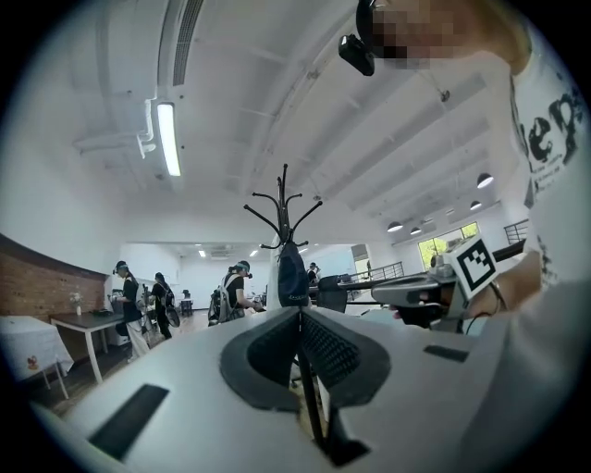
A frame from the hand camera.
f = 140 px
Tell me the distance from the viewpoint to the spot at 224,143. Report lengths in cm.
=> Approximately 201.3 cm.
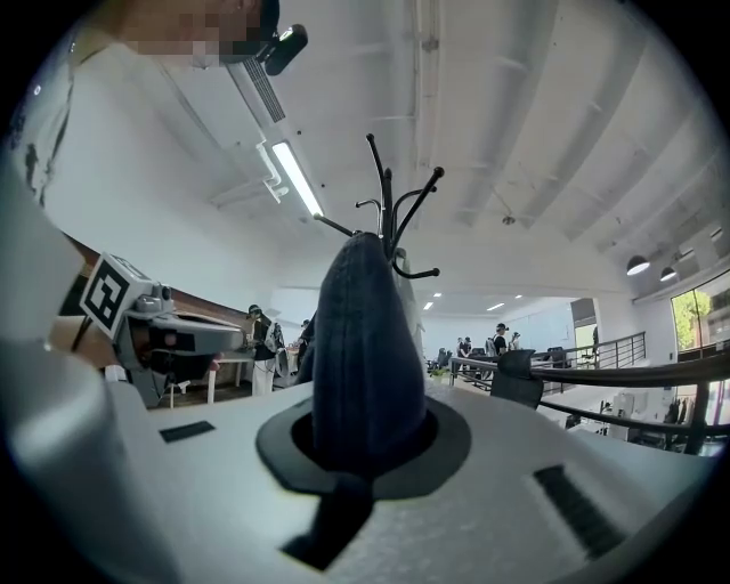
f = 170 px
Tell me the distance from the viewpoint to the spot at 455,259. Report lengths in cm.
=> Approximately 311.8 cm.
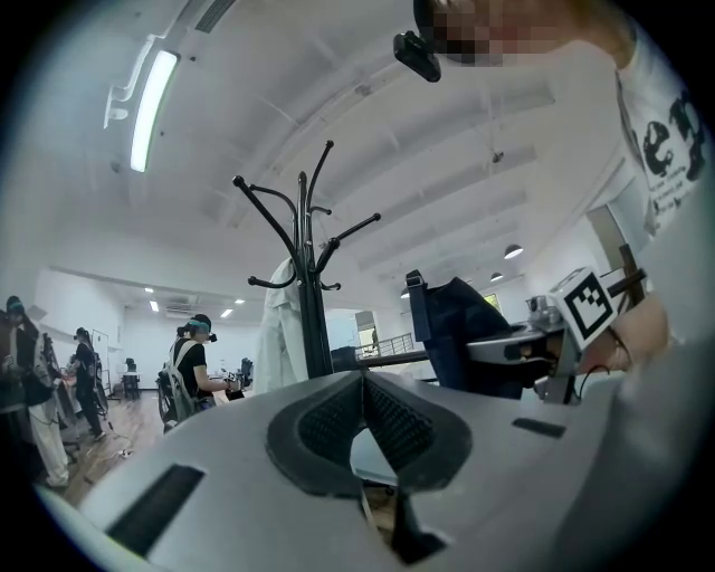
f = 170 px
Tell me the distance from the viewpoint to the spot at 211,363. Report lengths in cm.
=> Approximately 417.3 cm.
